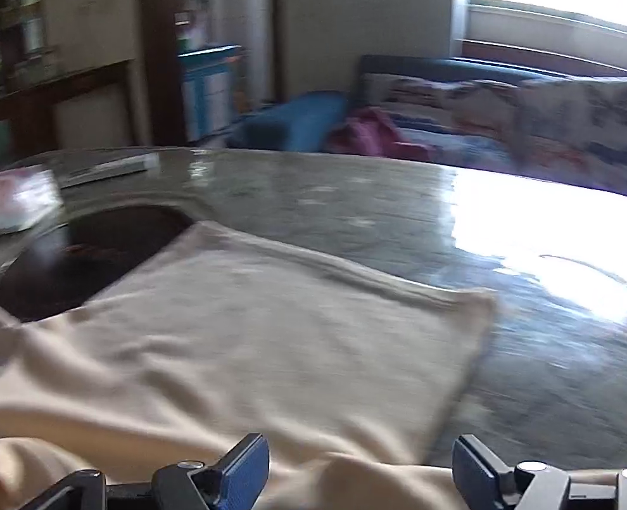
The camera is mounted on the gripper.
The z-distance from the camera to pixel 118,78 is 2.38 meters.
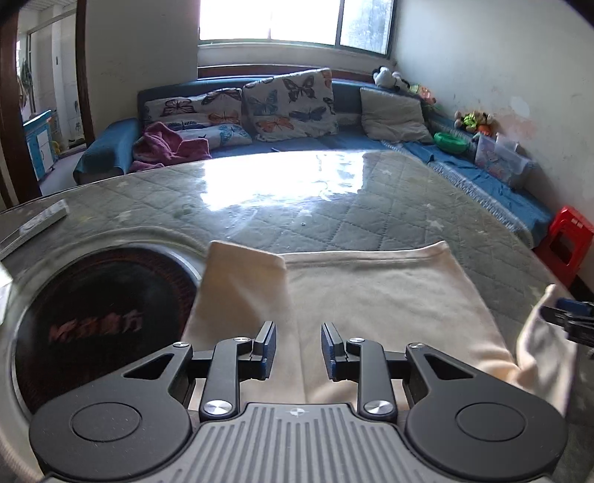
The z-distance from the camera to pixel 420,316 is 0.24 meters.
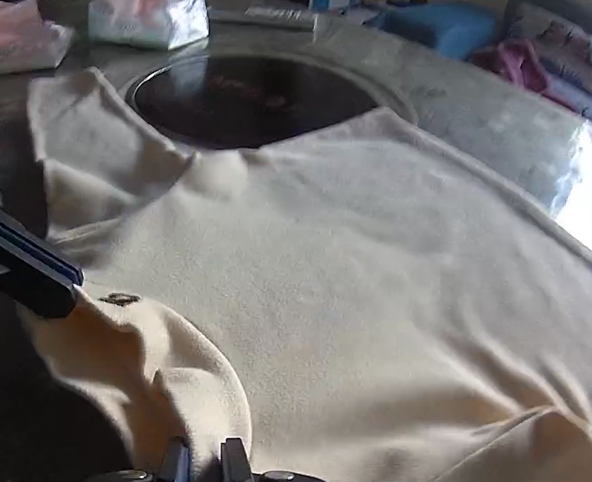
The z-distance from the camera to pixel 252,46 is 0.61 meters.
